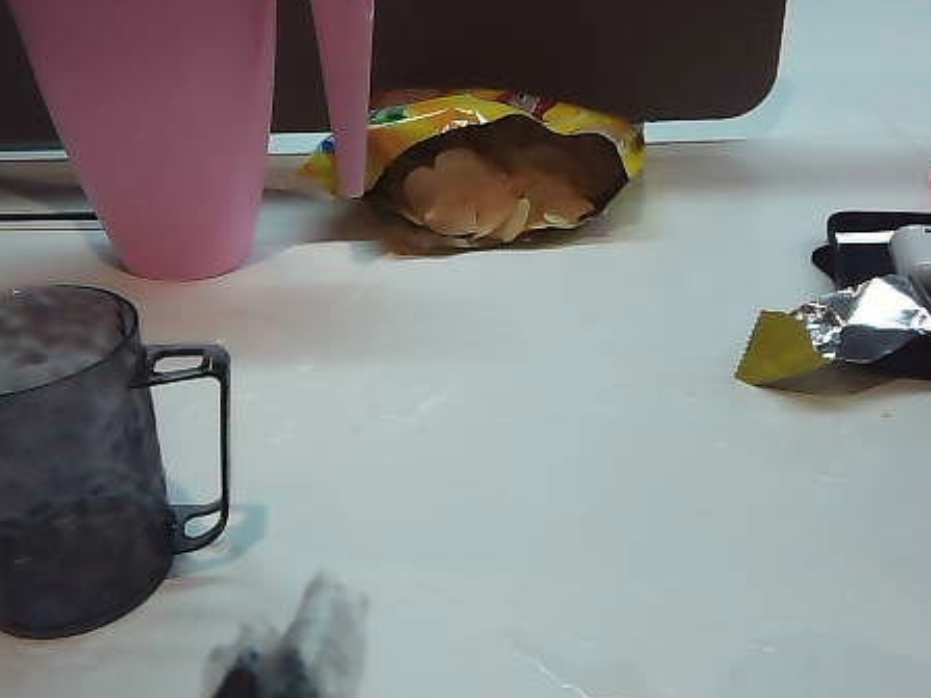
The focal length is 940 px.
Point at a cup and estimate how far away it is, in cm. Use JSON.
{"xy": [44, 455], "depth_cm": 29.0}
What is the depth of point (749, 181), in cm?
65.4
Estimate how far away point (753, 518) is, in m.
0.351
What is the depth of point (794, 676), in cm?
28.7
